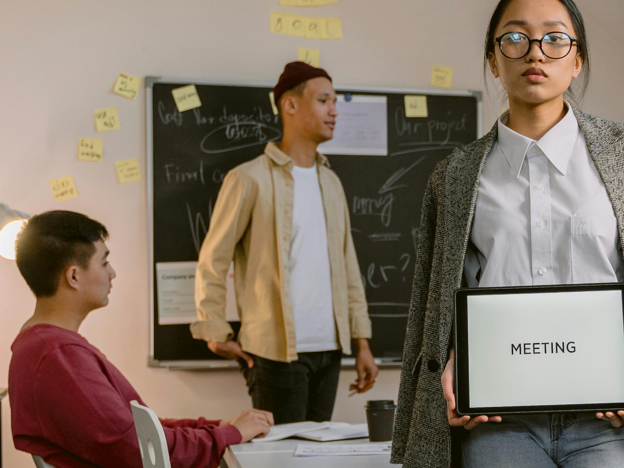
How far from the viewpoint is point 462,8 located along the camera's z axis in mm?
4206

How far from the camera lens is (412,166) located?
4120 millimetres

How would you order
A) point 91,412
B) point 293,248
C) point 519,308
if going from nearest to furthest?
point 519,308
point 91,412
point 293,248

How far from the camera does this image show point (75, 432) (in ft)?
8.05

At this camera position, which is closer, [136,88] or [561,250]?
[561,250]

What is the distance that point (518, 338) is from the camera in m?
1.67

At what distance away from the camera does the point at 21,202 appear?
394 cm

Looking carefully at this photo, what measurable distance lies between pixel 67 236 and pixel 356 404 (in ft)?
5.29

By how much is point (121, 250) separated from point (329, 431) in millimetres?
1528

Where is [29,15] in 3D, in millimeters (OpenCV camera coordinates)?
(-922, -722, 4003)

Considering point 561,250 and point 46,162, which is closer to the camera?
point 561,250

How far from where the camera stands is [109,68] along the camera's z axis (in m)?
4.03

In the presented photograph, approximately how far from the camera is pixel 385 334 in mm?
4088

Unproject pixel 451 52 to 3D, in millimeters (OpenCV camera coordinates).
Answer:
(522, -676, 4185)

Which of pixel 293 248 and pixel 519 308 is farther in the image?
pixel 293 248

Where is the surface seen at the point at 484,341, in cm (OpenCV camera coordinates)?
(26, 16, 169)

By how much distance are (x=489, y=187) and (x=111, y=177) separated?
235 cm

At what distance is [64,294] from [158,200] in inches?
52.2

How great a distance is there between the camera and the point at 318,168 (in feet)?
12.3

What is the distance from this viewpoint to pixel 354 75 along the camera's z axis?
414 centimetres

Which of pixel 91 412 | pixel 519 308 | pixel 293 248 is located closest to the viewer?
pixel 519 308

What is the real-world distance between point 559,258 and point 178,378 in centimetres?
237

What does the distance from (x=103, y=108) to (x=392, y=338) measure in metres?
1.28
